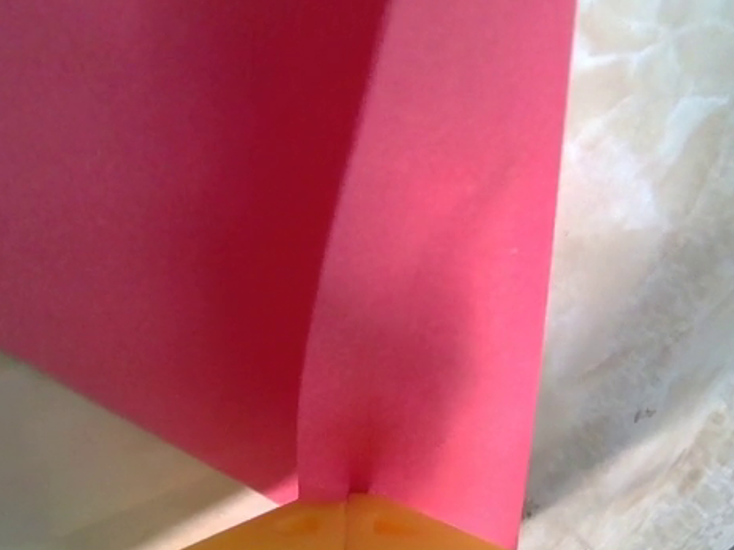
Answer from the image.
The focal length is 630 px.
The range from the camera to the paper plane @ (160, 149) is 0.063 metres.
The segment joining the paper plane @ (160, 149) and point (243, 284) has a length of 0.020 metres.
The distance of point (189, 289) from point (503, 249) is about 0.054 metres.
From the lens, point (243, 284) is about 0.076 metres away.
